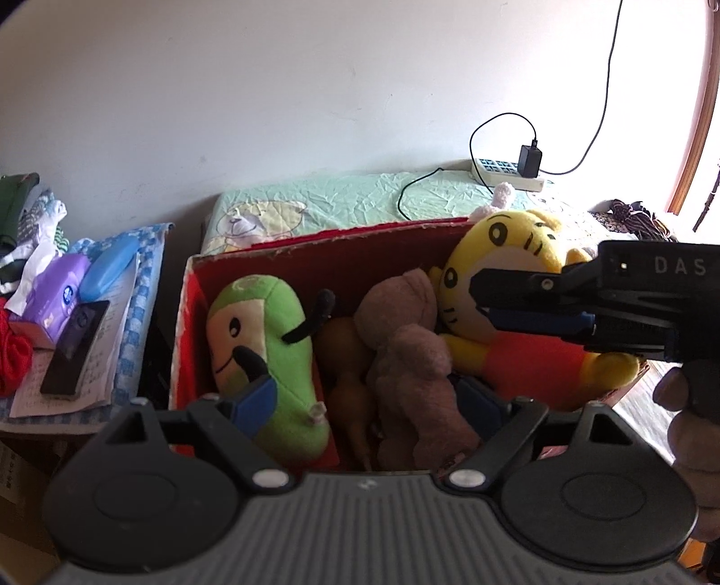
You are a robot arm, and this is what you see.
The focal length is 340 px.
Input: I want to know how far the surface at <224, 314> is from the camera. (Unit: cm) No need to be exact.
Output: ~20 cm
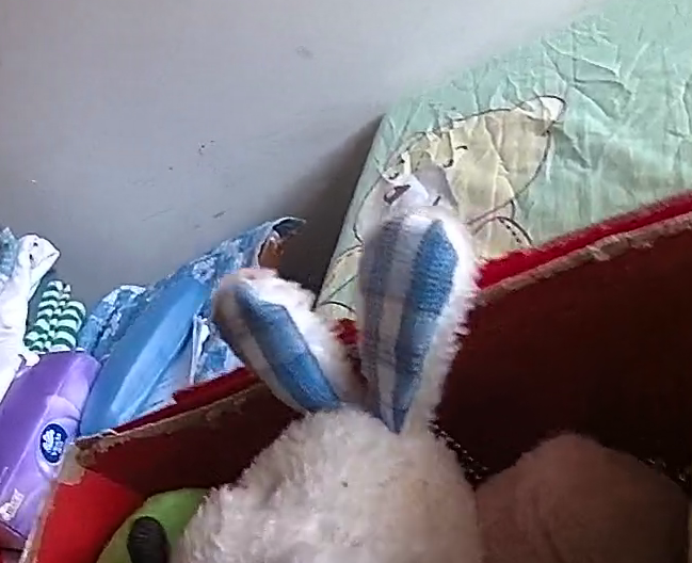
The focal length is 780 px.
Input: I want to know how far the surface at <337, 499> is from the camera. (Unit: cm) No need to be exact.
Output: ~14 cm
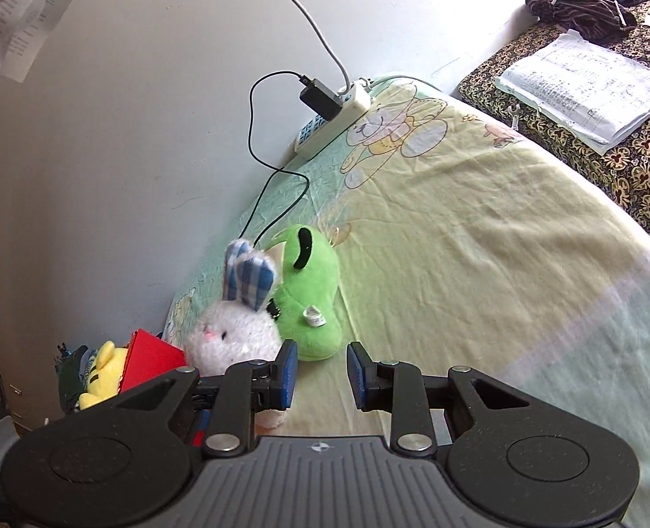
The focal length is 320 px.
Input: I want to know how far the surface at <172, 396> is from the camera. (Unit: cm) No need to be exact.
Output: ~7 cm
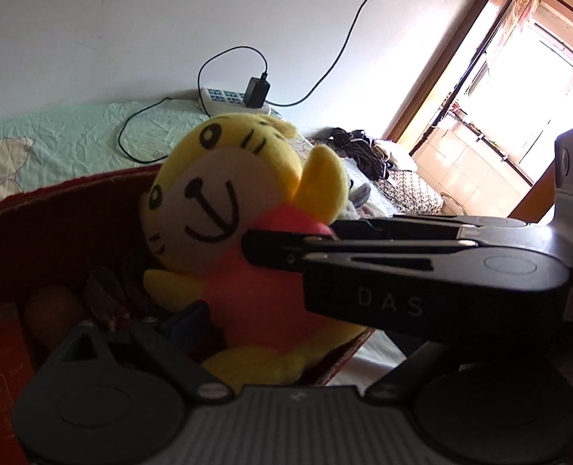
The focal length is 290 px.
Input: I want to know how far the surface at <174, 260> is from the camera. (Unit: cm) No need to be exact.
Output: ~17 cm
